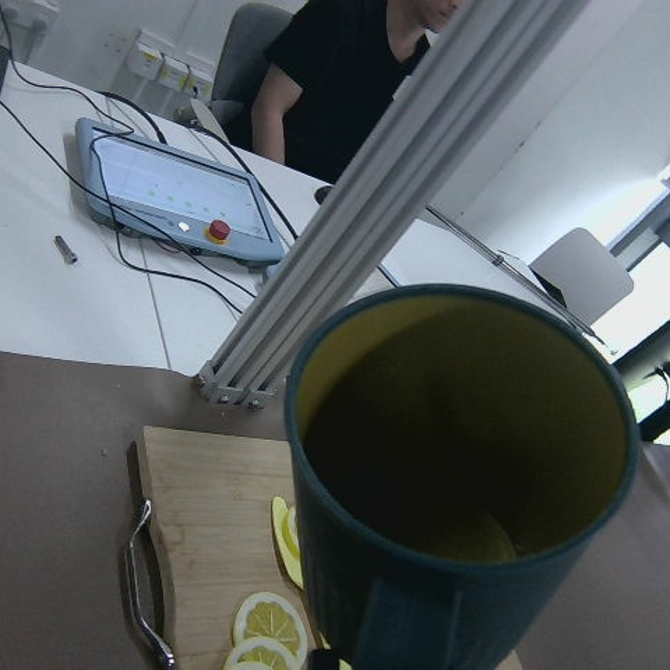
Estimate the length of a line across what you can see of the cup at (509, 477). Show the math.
Actual size ≈ 7.0 cm
Endpoints: (293, 477), (631, 477)
Size in pixels = 631 − 293 = 338 px
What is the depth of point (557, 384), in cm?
16.4
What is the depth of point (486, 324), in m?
0.170
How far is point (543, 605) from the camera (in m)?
0.137
